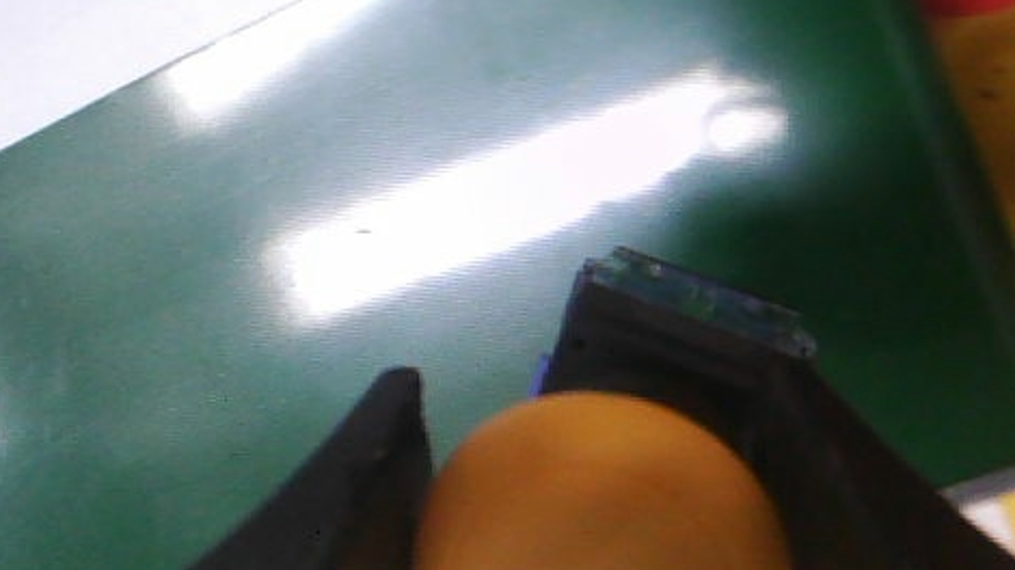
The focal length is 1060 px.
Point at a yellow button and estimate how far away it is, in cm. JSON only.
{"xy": [603, 551], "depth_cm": 9.4}
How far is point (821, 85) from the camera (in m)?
0.210
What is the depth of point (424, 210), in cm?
23.0
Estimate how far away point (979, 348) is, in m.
0.209
